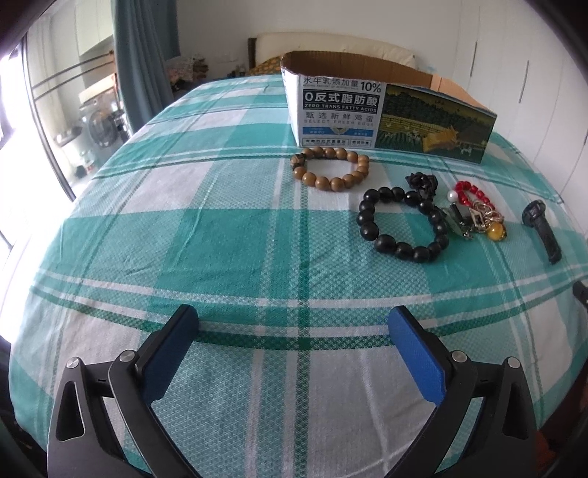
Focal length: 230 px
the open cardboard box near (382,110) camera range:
18.9 centimeters
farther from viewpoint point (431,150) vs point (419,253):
point (431,150)
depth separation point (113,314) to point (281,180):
8.0 centimeters
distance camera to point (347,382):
8.9 centimeters
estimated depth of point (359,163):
19.2 centimeters
